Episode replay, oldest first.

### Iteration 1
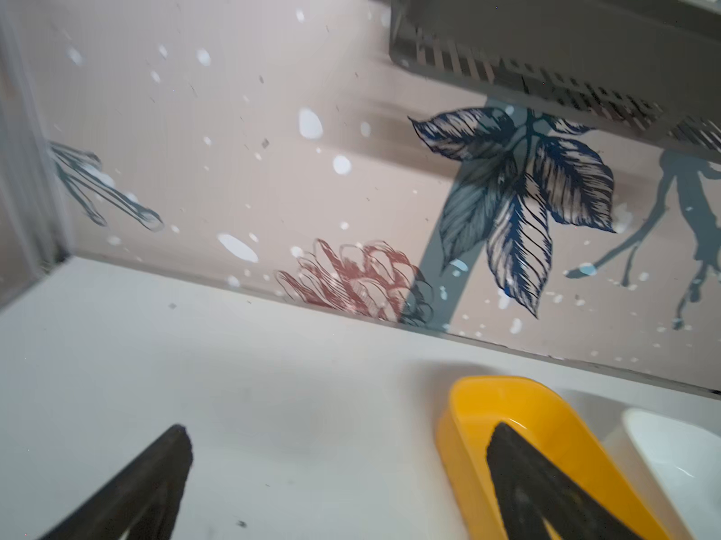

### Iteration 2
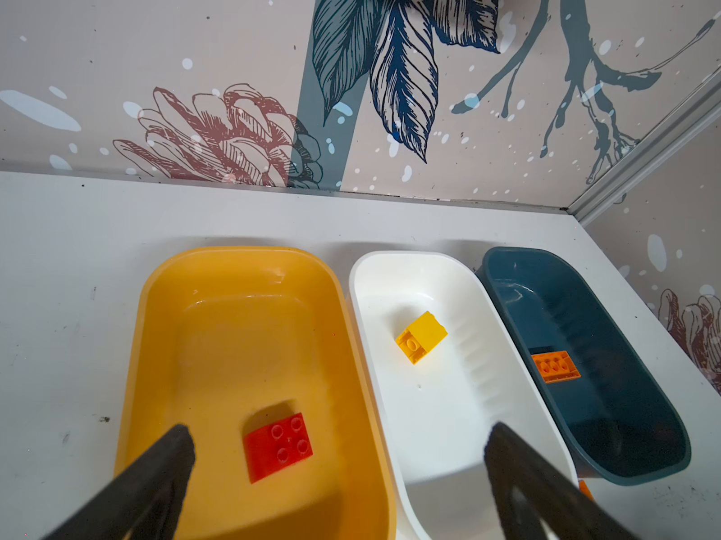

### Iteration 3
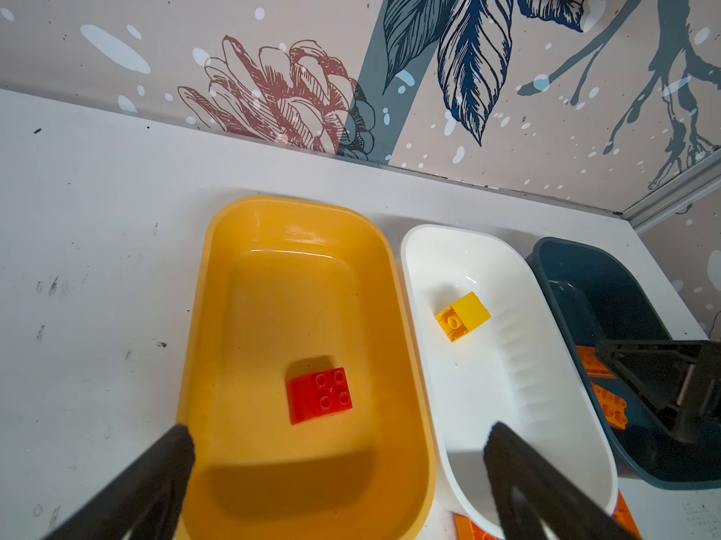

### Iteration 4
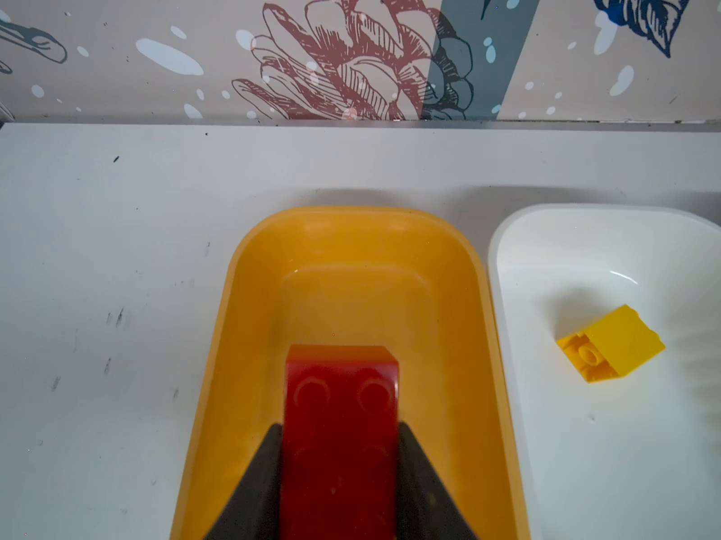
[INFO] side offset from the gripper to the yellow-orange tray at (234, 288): left: 2.6 inches
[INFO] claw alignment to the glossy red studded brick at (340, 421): right: 0.0 inches; up: 0.8 inches
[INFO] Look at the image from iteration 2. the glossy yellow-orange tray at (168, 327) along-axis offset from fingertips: 6.0 inches
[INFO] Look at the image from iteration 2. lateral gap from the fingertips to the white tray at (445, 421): right: 4.3 inches
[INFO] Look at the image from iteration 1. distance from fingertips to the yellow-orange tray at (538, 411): 14.8 inches
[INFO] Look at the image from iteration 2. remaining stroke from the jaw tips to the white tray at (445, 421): 5.6 inches
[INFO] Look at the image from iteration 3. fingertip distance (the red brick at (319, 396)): 6.1 inches
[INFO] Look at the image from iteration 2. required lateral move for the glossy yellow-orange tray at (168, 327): left
